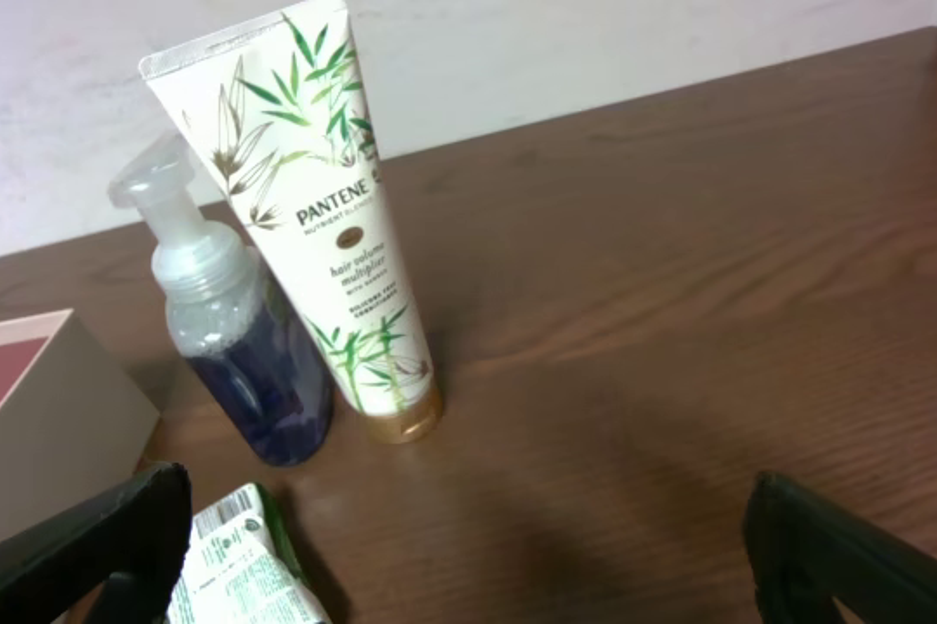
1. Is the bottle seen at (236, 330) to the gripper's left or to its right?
Left for the bottle seen at (236, 330).
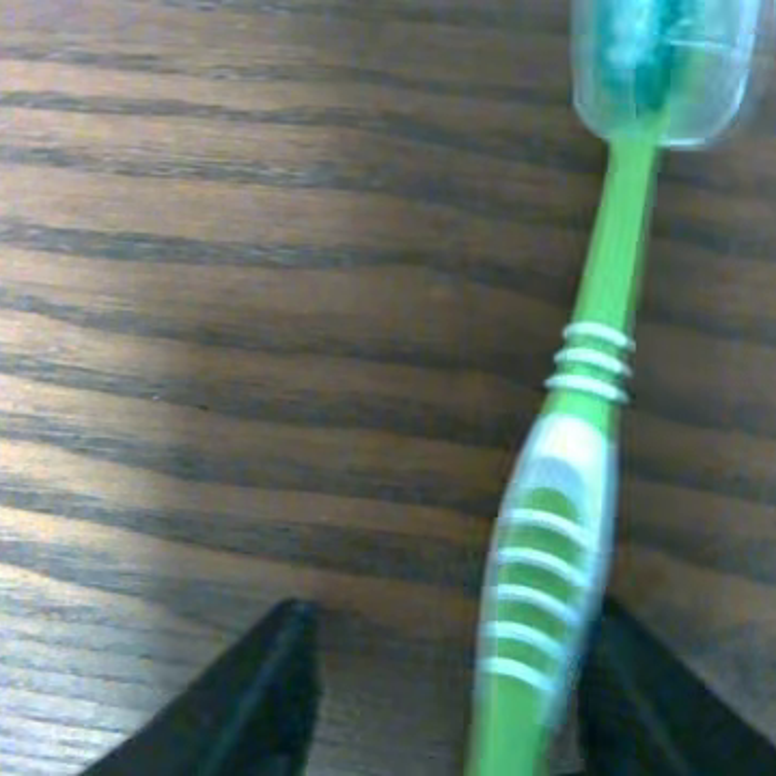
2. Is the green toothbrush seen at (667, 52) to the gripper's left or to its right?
Right for the green toothbrush seen at (667, 52).
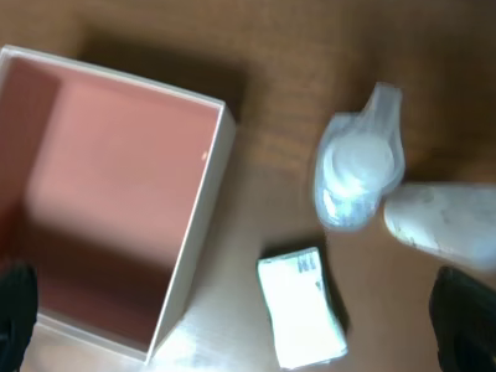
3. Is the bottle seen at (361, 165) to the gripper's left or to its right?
Right for the bottle seen at (361, 165).
